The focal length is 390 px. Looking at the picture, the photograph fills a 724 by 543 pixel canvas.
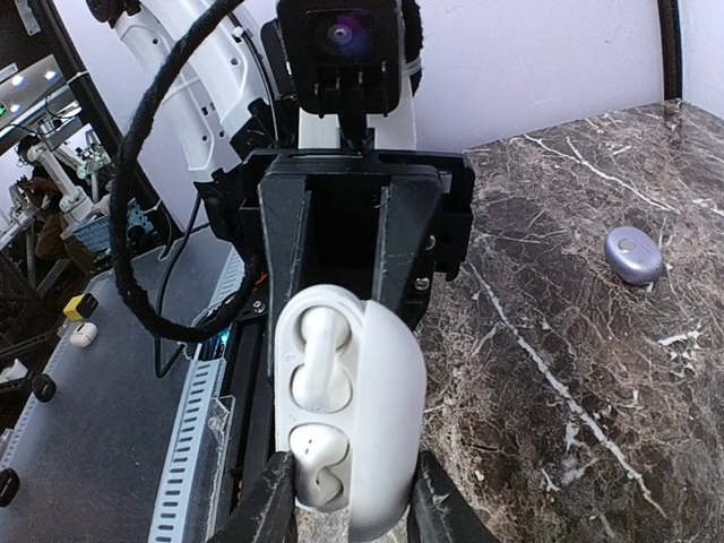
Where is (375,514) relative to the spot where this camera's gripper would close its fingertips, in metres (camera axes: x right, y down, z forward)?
(0.005, 0.003, -0.016)

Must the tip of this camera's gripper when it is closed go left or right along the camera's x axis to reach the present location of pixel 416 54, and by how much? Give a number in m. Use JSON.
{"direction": "right", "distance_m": 0.023}

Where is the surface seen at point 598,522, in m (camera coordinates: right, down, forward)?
(0.144, 0.145, 0.161)

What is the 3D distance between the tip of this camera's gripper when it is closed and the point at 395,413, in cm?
2.8

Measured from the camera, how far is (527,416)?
0.765 ft

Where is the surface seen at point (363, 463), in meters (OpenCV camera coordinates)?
(0.003, 0.042, 0.078)

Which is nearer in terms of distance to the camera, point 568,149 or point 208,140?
point 208,140

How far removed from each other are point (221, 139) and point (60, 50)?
43.2 cm

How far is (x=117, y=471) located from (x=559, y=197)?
55.8cm

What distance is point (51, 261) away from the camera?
2749 mm

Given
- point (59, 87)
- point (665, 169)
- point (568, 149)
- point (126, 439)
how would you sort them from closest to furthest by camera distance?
point (126, 439) → point (665, 169) → point (568, 149) → point (59, 87)

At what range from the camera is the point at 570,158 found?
44.7 cm

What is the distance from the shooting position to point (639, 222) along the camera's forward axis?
12.59 inches

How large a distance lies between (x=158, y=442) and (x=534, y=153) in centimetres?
57.8

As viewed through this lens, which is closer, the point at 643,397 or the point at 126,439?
the point at 643,397

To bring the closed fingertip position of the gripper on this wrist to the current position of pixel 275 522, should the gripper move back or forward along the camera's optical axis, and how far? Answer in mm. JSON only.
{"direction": "back", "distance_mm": 25}

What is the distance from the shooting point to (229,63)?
0.781 feet

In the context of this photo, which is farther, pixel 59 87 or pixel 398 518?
pixel 59 87

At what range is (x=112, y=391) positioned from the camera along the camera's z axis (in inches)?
15.69

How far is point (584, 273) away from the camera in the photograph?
30.5 cm

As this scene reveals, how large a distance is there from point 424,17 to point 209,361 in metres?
0.548

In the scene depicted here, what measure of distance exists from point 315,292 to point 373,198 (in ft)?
0.221

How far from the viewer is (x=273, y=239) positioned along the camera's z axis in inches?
5.02

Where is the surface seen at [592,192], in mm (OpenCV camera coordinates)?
(277, -92, 381)

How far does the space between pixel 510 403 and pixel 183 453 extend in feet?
0.909

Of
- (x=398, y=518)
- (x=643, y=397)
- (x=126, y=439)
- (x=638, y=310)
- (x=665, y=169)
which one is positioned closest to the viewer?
(x=398, y=518)

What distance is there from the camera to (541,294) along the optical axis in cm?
30.7
